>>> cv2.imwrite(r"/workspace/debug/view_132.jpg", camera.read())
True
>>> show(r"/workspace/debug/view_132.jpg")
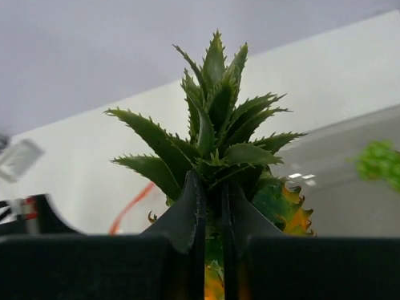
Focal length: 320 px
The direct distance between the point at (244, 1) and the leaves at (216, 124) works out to 54.4 centimeters.
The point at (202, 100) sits 13.6 centimeters from the camera.
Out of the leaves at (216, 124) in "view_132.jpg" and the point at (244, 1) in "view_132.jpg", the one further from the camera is the point at (244, 1) in "view_132.jpg".
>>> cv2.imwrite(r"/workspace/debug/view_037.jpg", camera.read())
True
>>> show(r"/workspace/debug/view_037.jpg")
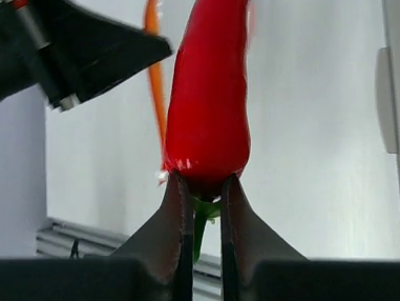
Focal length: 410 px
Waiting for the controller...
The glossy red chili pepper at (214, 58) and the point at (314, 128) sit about 36.0 centimeters from each other.
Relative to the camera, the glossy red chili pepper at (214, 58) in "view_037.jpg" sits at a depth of 14.8 centimeters.
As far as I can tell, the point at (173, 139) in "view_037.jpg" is 14.2 centimeters from the camera.
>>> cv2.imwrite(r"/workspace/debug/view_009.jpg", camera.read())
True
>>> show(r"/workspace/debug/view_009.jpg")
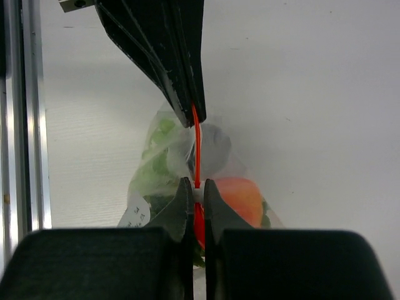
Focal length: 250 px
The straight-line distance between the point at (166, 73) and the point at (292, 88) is 36.2 centimeters.
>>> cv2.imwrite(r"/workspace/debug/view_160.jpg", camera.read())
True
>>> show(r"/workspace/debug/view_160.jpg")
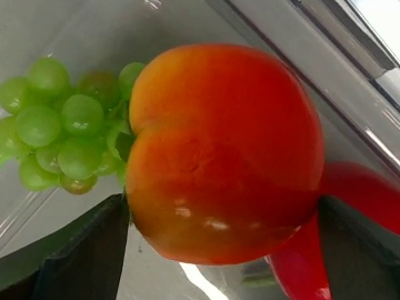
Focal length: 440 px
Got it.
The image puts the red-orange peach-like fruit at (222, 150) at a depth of 12.1 centimeters.
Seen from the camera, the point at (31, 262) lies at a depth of 9.1 centimeters.
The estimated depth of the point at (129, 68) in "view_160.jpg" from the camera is 20.8 centimeters.
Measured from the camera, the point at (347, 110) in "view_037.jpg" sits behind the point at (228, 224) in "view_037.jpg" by 35.8 centimeters.
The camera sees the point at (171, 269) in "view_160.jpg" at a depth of 26.4 centimeters.
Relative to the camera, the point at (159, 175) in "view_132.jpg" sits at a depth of 14.1 centimeters.
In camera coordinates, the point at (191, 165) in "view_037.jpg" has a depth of 13.5 centimeters.
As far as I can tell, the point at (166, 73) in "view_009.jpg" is 12.4 centimeters from the camera.
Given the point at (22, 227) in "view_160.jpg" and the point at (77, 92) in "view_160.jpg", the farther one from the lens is the point at (22, 227) in "view_160.jpg".
